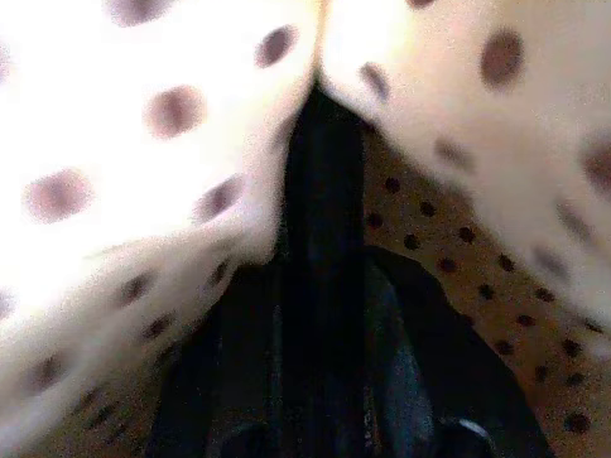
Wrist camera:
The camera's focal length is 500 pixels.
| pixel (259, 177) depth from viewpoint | 71 millimetres |
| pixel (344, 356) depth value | 85 millimetres |
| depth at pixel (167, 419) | 61 millimetres |
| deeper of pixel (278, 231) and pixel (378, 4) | pixel (278, 231) |
